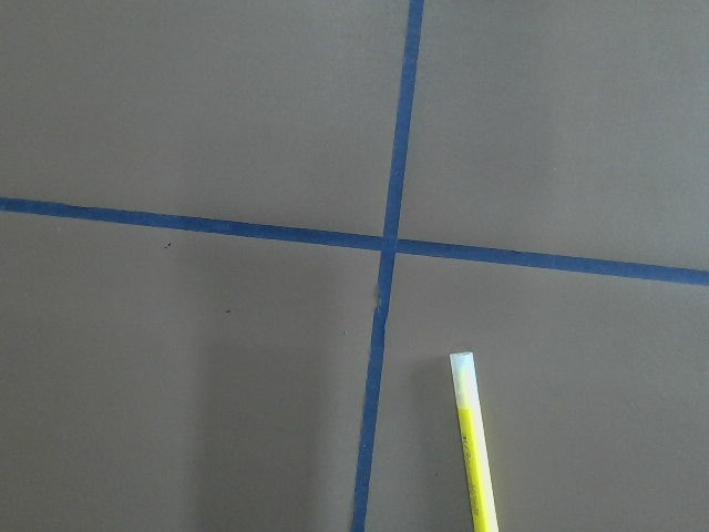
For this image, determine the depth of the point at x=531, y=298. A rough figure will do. 36 centimeters.
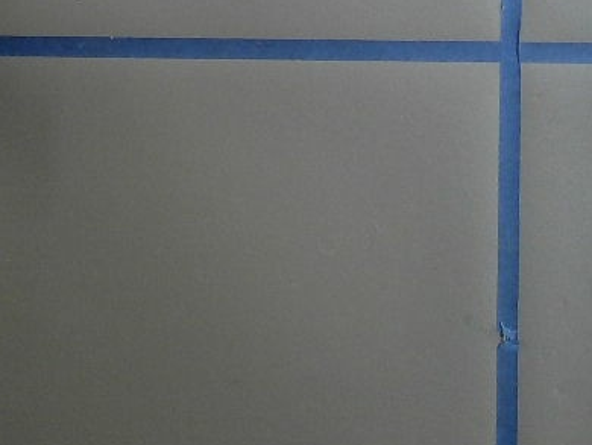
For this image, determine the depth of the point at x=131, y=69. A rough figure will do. 34 centimeters.
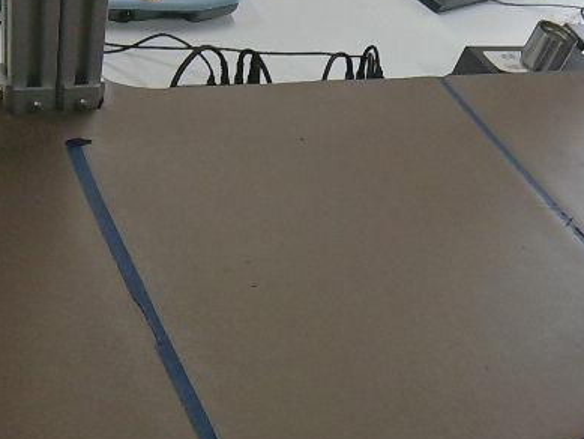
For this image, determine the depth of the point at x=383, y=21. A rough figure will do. 103 centimeters.
